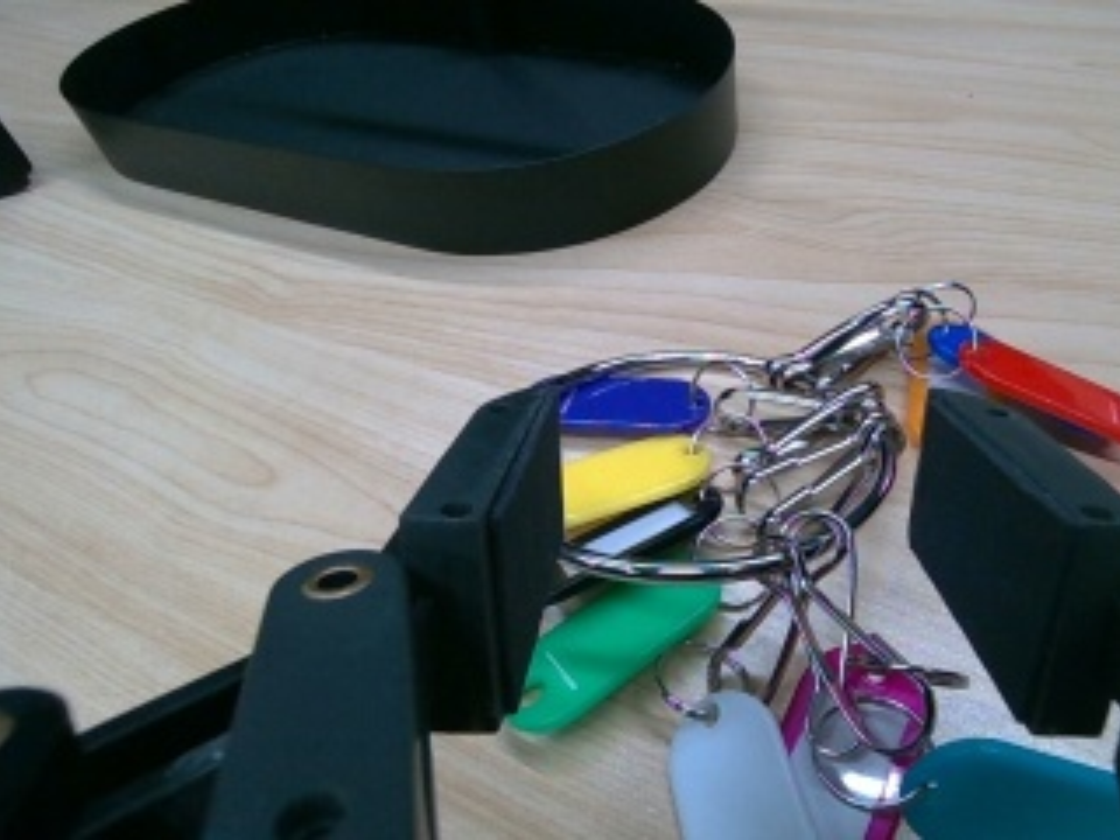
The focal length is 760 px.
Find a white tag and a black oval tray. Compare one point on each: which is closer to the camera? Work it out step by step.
White tag: pixel (736, 803), depth: about 11.8 cm
Black oval tray: pixel (446, 127), depth: about 31.3 cm
Comparison: 11.8 < 31.3
Closer to the camera: white tag
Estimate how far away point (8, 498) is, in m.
0.19
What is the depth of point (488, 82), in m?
0.34
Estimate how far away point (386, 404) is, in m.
0.20
